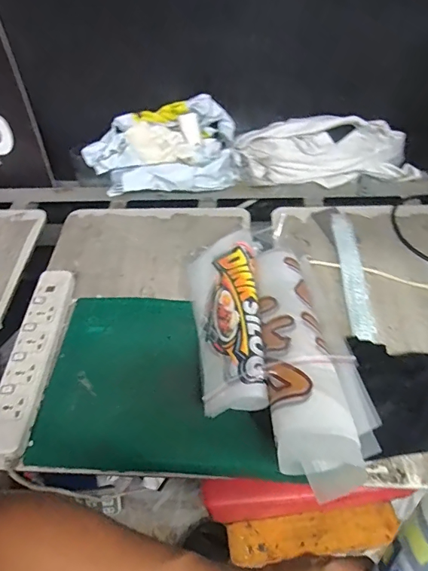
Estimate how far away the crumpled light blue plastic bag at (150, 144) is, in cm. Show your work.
Edges: (81, 152), (234, 138)
Real size ≈ 33.6 cm
Apparent size = √((234 - 81)² + (152 - 138)²) = 154 px
Focal length ≈ 420 px
Depth = focal length · real size / apparent size = 420 · 33.6 / 154 = 91.6 cm
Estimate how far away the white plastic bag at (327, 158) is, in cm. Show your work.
Edges: (235, 151), (404, 151)
Real size ≈ 37.1 cm
Apparent size = 404 - 235 = 169 px
Depth = focal length · real size / apparent size = 420 · 37.1 / 169 = 92.2 cm
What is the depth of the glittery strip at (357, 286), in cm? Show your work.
Edges: (338, 212), (366, 340)
Real size ≈ 24.7 cm
Apparent size = √((366 - 338)² + (340 - 212)²) = 131 px
Depth = focal length · real size / apparent size = 420 · 24.7 / 131 = 79.2 cm
